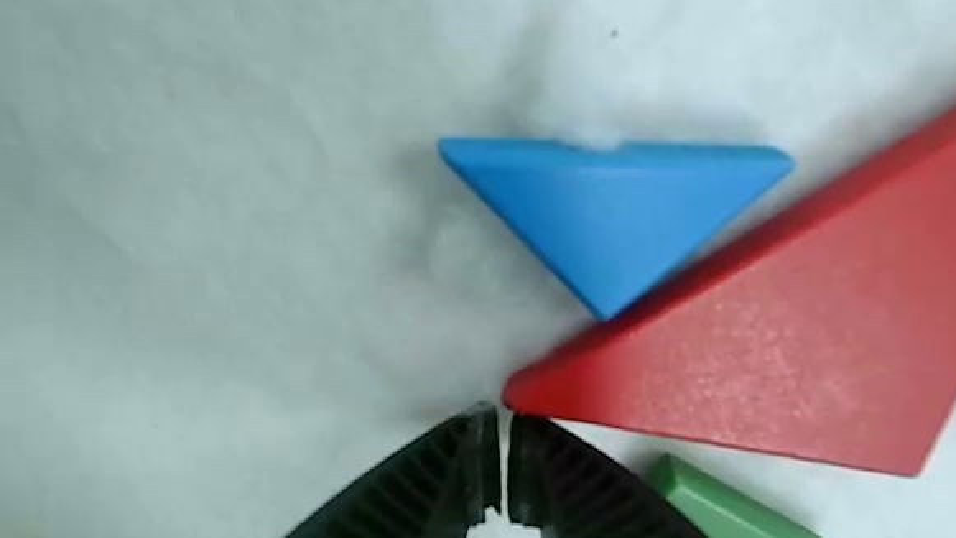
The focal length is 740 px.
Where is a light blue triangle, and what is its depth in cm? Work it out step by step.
Location: (617, 209)
Edge pixels: (611, 317), (616, 147)
Span in pixels = √((616 - 611)² + (317 - 147)²) = 170 px
Physical span ≈ 2.4 cm
Depth = focal length × physical span / span in pixels = 740 × 2.4 / 170 = 10.4 cm
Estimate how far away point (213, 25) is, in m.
0.10
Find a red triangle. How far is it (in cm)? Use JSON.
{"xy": [821, 339], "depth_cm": 11.1}
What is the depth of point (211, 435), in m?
0.12
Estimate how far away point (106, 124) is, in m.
0.10
